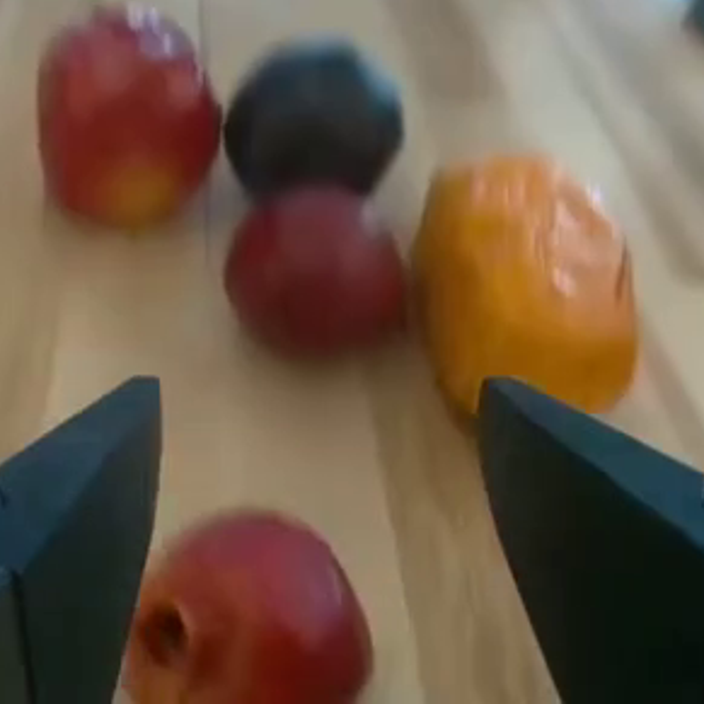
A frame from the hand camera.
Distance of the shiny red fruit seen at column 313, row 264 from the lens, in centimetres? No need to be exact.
20 centimetres

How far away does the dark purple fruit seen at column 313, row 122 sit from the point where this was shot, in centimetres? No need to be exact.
23 centimetres

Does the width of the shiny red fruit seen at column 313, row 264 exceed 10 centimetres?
no

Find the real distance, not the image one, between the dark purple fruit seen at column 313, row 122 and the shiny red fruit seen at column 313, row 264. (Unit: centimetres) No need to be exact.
5 centimetres

